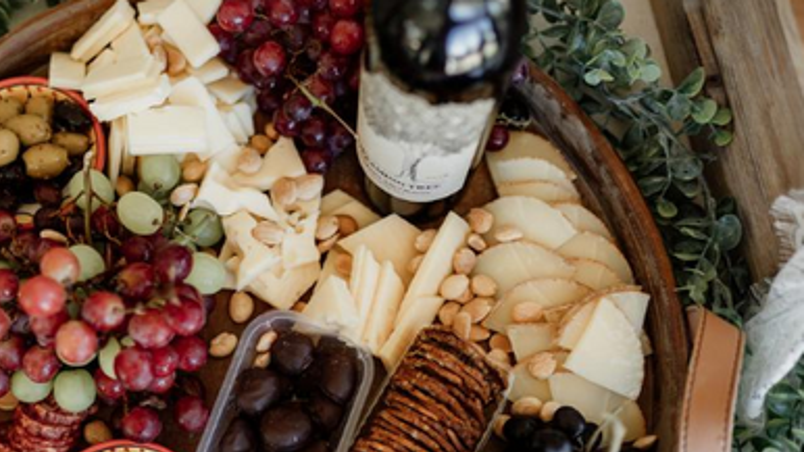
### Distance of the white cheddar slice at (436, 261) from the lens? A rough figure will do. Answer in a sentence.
The distance between the lens and the white cheddar slice at (436, 261) is 36 inches.

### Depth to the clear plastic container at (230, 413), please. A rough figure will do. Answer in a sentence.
The scene depth at the clear plastic container at (230, 413) is 36 inches.

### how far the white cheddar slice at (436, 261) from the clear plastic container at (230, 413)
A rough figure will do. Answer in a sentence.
In the real scene, the white cheddar slice at (436, 261) and the clear plastic container at (230, 413) are separated by 6 inches, point to point.

